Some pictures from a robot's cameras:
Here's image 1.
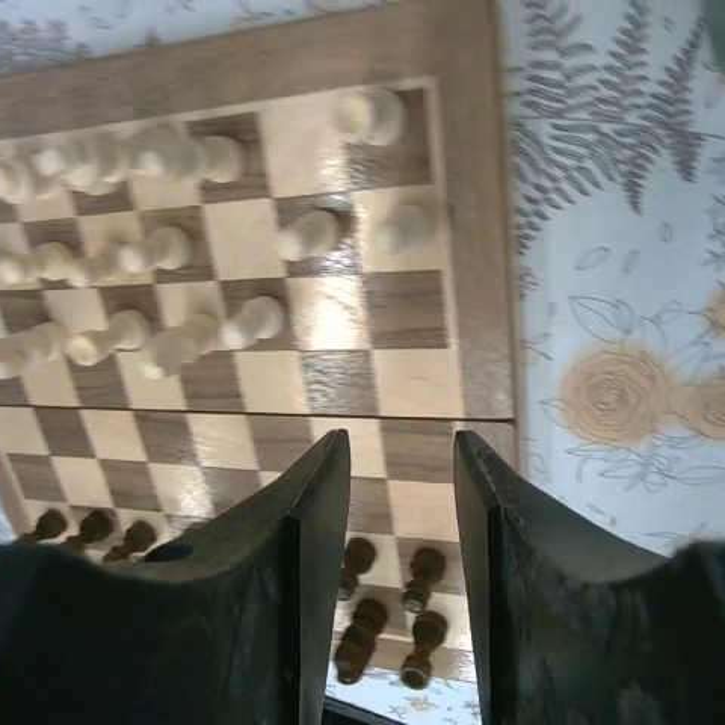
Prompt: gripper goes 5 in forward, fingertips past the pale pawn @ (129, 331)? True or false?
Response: true

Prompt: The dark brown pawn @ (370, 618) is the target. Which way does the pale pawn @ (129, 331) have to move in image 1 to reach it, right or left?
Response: right

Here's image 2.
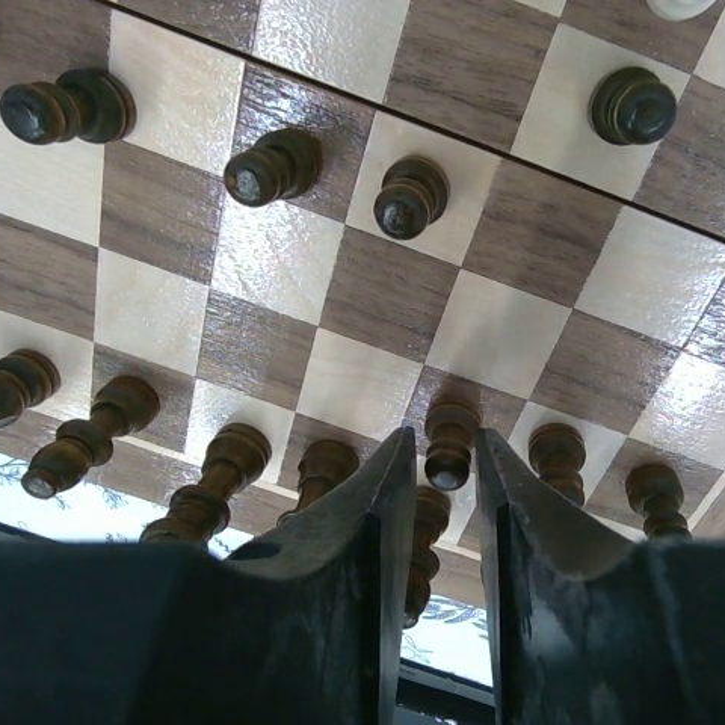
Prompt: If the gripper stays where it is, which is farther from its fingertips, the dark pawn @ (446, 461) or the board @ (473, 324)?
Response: board

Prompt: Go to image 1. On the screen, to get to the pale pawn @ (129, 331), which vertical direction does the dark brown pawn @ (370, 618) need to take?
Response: up

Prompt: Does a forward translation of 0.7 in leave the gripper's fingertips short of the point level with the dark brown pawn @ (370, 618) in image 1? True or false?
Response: false

